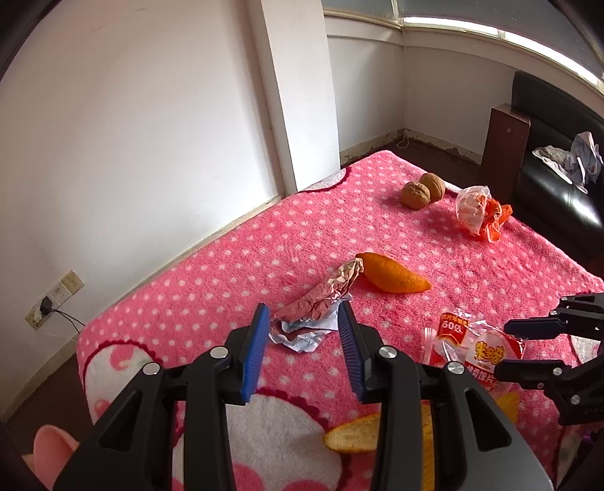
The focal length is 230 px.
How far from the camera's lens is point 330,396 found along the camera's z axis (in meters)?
0.133

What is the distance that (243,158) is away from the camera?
0.865 meters

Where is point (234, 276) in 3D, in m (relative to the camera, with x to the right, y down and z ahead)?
(-0.064, 0.030, 0.216)

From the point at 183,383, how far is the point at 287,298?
0.134m

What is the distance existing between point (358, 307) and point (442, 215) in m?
0.163

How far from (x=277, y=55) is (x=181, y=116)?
389 mm

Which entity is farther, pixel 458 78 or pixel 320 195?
pixel 458 78

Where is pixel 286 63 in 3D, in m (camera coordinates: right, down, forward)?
(-0.056, -0.639, 0.633)

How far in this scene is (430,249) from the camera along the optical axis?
211 mm

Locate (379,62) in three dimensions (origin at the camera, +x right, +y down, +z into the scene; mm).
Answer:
(497, -1186, 1101)

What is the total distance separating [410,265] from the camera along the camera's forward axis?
20.1 cm

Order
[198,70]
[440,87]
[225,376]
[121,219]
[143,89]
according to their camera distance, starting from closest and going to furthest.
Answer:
[225,376] → [143,89] → [198,70] → [121,219] → [440,87]

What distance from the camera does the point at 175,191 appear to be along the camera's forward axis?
749 mm

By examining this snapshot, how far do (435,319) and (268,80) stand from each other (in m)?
0.879

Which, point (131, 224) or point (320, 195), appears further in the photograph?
point (131, 224)

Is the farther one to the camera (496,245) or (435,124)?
(435,124)

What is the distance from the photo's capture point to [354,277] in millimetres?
177

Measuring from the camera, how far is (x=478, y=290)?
0.547 ft

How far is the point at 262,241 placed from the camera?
0.786 feet

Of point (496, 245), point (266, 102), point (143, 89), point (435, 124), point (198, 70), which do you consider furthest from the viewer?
point (435, 124)

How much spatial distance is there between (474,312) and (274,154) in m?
0.949

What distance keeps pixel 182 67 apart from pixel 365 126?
3.805 ft

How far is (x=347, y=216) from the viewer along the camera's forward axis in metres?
0.258
